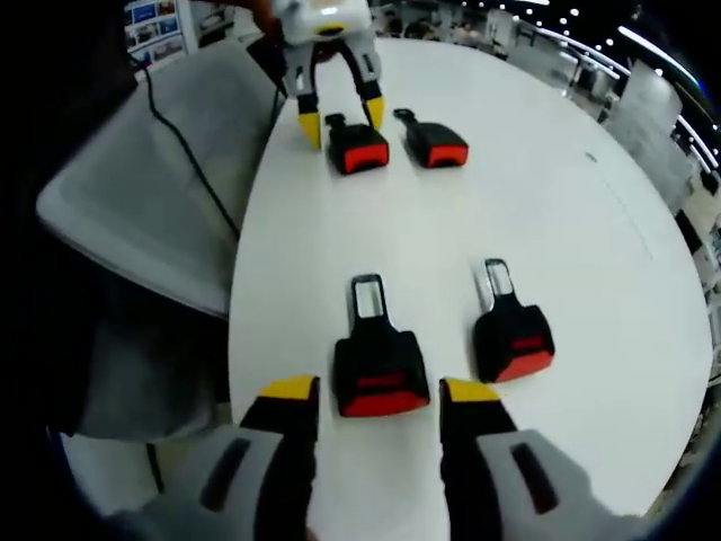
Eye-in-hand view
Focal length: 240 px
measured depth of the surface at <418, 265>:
18 cm
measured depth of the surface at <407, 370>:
11 cm
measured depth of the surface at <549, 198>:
21 cm
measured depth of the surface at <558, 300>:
16 cm
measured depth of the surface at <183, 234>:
15 cm
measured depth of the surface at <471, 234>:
19 cm
